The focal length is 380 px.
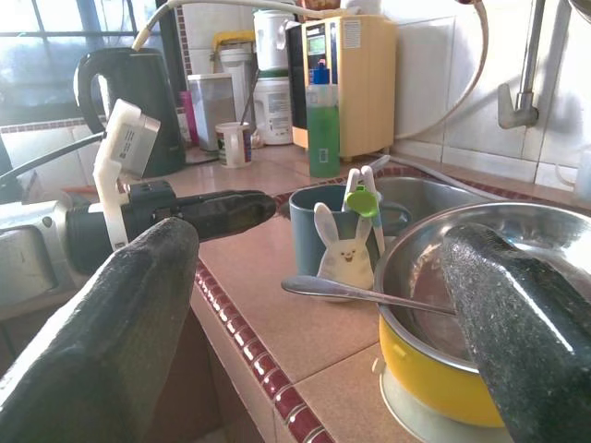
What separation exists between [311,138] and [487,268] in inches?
25.78

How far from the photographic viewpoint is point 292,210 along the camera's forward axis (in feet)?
1.07

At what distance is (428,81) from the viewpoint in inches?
29.98

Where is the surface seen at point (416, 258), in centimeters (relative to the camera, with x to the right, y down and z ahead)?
(8.8, 3.1, 27.2)

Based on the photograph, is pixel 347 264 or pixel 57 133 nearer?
pixel 347 264

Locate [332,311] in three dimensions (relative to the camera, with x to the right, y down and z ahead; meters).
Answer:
(0.032, 0.087, 0.336)

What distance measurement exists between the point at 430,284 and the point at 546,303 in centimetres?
20.3

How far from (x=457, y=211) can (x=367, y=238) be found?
0.245ft

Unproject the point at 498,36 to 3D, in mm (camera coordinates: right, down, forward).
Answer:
(339, -303, 622)

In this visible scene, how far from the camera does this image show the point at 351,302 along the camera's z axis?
0.35 m

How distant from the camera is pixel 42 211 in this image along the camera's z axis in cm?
22.9

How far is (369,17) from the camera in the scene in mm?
721

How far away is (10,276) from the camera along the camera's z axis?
21.5 cm

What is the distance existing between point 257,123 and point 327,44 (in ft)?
1.22

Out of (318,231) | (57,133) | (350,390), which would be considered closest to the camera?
(350,390)

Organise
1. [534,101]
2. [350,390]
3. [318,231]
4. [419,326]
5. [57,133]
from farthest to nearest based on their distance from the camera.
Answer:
[57,133] > [534,101] > [318,231] > [350,390] > [419,326]

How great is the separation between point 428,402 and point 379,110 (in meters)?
0.69

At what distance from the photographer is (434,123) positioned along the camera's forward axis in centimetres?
76.4

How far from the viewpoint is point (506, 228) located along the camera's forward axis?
0.27 m

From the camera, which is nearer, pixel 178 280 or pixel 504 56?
pixel 178 280

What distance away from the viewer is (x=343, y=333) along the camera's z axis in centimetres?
30.9

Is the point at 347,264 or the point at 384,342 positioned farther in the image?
the point at 347,264

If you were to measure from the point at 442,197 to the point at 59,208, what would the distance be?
61.8cm
